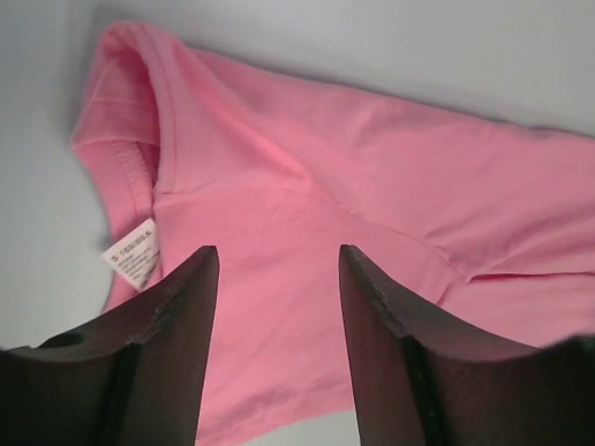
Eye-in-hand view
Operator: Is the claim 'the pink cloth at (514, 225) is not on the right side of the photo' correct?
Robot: no
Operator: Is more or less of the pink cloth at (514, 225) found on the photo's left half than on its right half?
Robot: less
